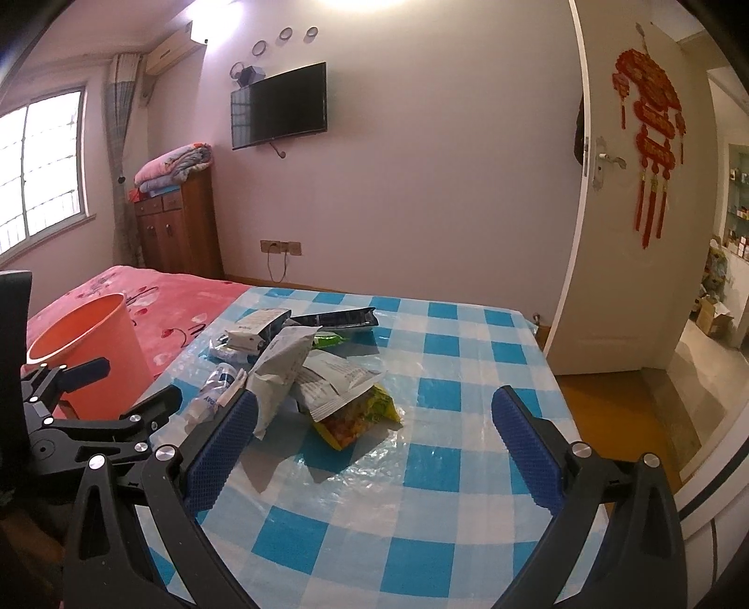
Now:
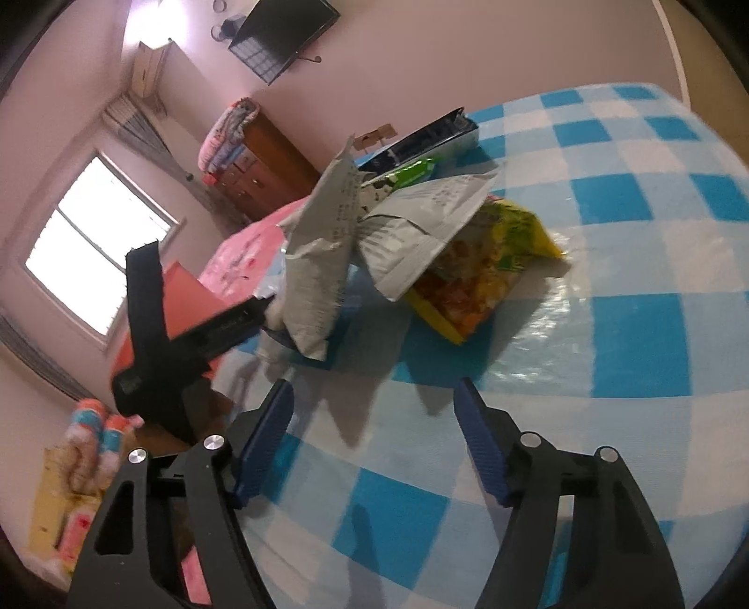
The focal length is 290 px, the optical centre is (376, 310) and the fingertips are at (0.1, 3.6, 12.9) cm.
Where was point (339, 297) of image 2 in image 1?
[276, 410]
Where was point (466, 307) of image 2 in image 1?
[346, 433]
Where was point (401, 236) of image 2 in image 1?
[326, 391]
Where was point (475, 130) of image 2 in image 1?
[376, 325]
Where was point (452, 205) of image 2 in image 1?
[354, 383]
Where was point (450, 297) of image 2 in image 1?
[338, 427]
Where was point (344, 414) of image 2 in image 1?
[255, 473]
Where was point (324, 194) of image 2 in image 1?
[290, 352]
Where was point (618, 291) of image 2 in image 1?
[426, 443]
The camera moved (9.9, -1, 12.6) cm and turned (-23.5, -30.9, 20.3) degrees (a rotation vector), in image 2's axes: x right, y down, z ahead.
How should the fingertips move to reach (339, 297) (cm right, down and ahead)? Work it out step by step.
Same point in image 1: (276, 410)
Lens distortion: small
Without the rotation = (276, 410) rotated by (23.5, 30.9, -20.3) degrees = (454, 285)
Parallax in x = 454 - 339 = 115 px
Pixels from centre = 454 - 376 = 78 px
Depth = (focal length * move right - pixels from centre * move ahead) / parallax = (290 * 9.9 - 78 * 12.6) / 115 = (2871 - 982.8) / 115 = 1888.2 / 115 = 16.4 cm
Right of the camera = (x - centre x) * depth / focal length = (339 - 376) * 16.4 / 290 = -2.1 cm
Down from the camera = (y - centre y) * depth / focal length = (297 - 310) * 16.4 / 290 = -0.7 cm
Offset = (right, down, depth) - fingertips = (-2.1, -0.7, 16.4) - (0.1, 3.6, 12.9) = (-2.2, -4.3, 3.5) cm
Is that point where the fingertips would close? no
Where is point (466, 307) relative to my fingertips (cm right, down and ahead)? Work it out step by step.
Same point in image 1: (346, 433)
Lens distortion: too large to triangulate
Depth: about 14.9 cm
Right of the camera: about 4.8 cm
Down from the camera: about -0.2 cm
Offset = (right, down, depth) - fingertips = (4.8, -0.2, 14.9) - (0.1, 3.6, 12.9) = (4.7, -3.8, 2.0) cm
Is that point where the fingertips would close? no
